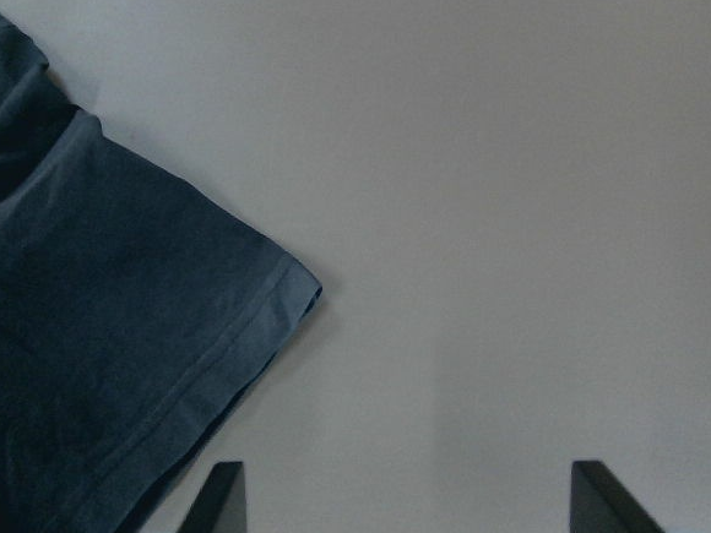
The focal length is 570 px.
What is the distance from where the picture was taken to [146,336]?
25.8 cm

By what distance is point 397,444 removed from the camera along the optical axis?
9.06 inches

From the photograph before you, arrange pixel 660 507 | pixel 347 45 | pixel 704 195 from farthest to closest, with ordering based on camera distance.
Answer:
pixel 347 45, pixel 704 195, pixel 660 507

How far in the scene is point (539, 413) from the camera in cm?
22.9

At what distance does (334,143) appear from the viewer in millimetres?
282

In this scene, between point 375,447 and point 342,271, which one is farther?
point 342,271

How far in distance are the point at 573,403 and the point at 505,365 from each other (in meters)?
0.030

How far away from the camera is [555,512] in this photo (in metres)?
0.217

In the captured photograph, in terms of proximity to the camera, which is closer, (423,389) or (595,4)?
(423,389)

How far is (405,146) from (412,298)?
0.076 m

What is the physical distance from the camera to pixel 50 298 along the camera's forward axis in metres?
0.266

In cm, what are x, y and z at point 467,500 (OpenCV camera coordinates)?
(4.4, 9.2, 22.1)

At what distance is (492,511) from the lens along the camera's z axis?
0.219 meters

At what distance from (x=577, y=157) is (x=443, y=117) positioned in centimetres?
6.6

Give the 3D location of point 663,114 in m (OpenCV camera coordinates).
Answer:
(0.143, -0.070, 0.260)

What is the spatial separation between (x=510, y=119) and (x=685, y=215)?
8.9 centimetres

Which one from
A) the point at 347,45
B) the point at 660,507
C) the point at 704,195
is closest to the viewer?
the point at 660,507

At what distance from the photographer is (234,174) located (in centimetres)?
28.2

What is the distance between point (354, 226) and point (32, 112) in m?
0.179

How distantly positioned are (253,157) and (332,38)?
0.254ft

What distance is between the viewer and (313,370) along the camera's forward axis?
24.6 cm

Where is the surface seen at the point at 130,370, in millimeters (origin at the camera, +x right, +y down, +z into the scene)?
(-99, 46, 250)

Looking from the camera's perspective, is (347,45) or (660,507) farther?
(347,45)
